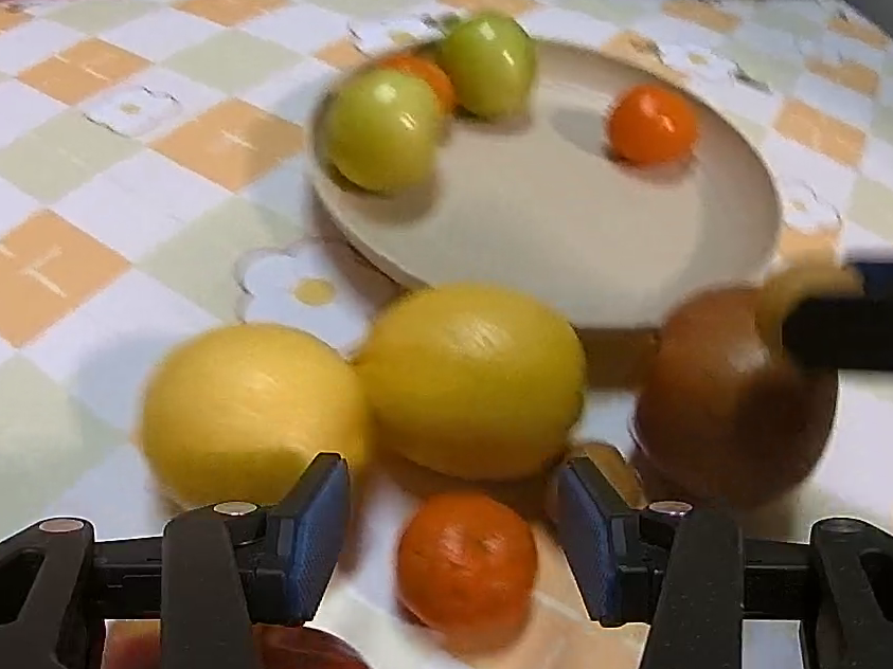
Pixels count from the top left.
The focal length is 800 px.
### Does a 4.2 cm opening suffice to grasp the lemon seen at x=474, y=376 across its width? Return a boolean.
false

### open gripper how much for the green fruit seen at x=485, y=51? Give it in cm. Round it.
4

